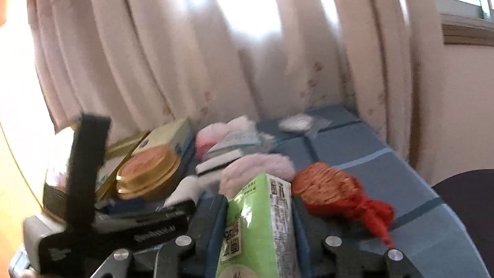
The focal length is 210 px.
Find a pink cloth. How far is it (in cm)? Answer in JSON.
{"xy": [243, 170], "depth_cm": 17.4}
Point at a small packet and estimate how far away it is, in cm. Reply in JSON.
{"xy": [258, 275], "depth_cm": 7.1}
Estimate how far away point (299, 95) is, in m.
0.417
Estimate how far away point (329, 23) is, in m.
0.332
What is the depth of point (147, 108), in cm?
44.1
